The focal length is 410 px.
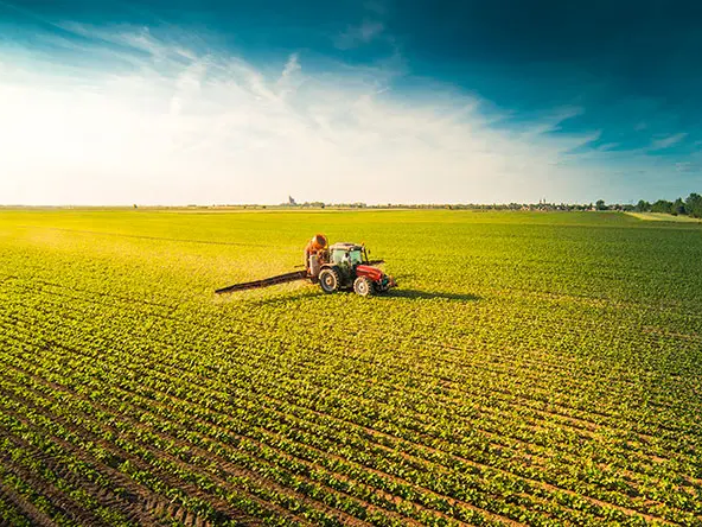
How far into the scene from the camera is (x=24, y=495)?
21.5ft

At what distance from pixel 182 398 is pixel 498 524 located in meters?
7.27

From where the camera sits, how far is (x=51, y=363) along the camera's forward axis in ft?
37.8

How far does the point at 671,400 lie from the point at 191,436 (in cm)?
1103

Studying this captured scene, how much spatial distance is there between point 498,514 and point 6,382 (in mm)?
11634

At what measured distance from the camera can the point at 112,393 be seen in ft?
32.6

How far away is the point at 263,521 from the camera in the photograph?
20.3ft

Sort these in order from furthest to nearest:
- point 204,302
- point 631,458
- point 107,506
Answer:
1. point 204,302
2. point 631,458
3. point 107,506

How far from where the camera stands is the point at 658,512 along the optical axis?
21.4ft

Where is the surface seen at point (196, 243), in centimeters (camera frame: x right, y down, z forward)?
(-1731, -215, 4574)

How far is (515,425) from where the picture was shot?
345 inches

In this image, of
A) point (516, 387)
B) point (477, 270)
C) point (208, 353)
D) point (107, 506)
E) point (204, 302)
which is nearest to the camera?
point (107, 506)

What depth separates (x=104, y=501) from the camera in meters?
6.49

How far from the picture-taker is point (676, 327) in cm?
1605

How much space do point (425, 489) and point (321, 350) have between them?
636 centimetres

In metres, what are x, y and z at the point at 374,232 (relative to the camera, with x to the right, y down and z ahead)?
(3.42, -4.66, 61.77)

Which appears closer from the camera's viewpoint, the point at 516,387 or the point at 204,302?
the point at 516,387

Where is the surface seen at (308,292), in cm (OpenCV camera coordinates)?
(-211, 146, 2050)

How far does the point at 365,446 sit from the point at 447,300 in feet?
40.6

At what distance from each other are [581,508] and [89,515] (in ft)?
25.0

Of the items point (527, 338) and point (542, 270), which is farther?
point (542, 270)

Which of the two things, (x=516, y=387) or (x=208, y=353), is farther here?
(x=208, y=353)

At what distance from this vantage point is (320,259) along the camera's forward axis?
20.7 meters
